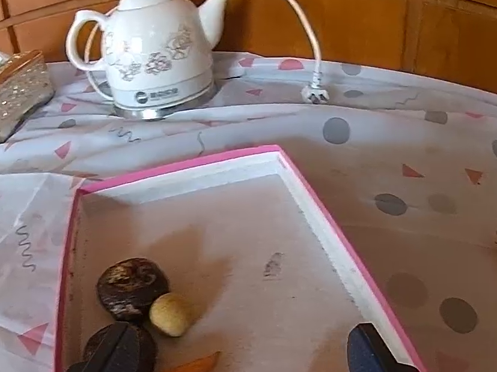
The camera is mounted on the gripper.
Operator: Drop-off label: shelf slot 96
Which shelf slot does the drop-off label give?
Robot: The label gives shelf slot 96.
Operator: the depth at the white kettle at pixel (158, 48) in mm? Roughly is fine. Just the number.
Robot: 398
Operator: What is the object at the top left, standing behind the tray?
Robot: It is a white electric kettle with a floral pattern.
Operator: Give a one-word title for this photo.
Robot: Tabletop
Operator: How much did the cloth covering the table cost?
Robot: Can't tell from the photo.
